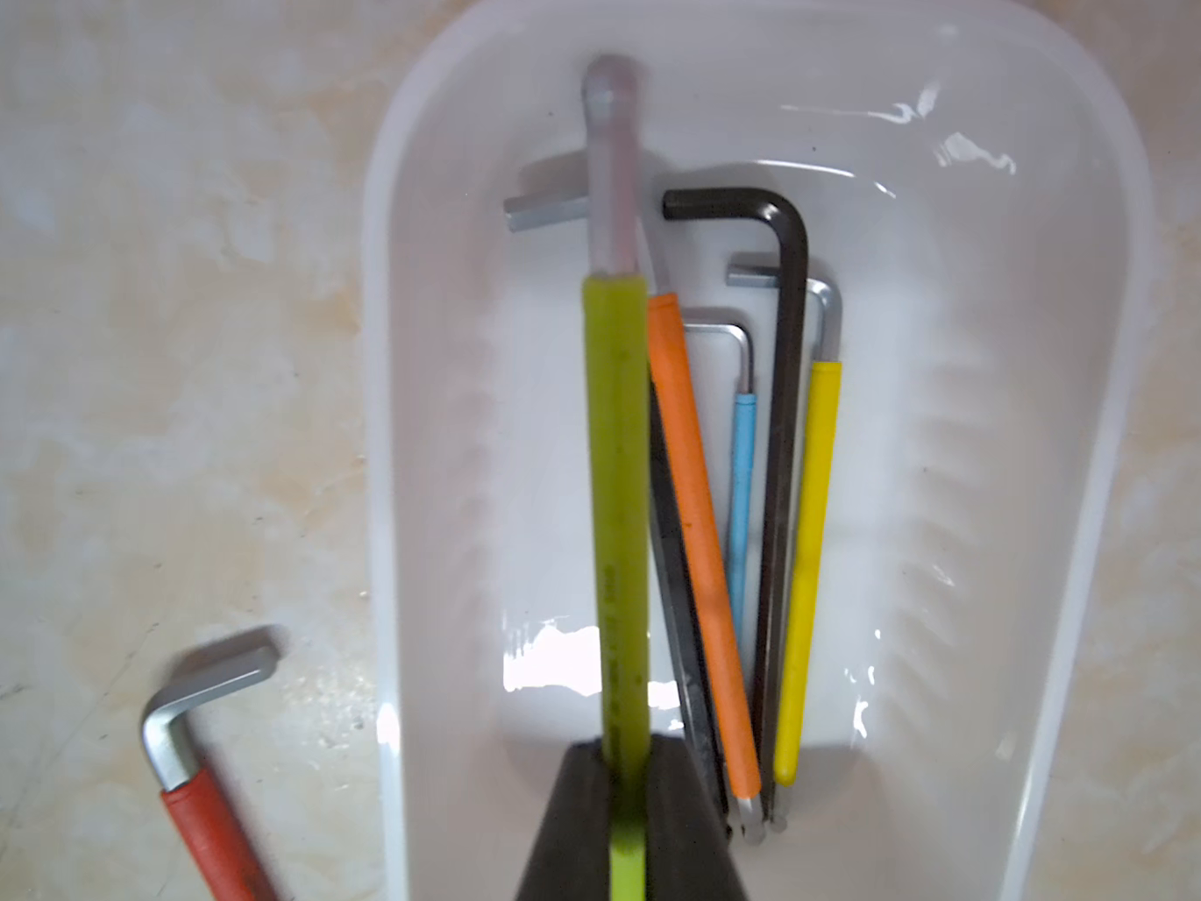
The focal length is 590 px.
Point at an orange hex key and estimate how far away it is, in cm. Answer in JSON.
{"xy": [671, 367], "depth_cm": 17.7}
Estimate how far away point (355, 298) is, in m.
0.19
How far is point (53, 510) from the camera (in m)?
0.20
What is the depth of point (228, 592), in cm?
20.4
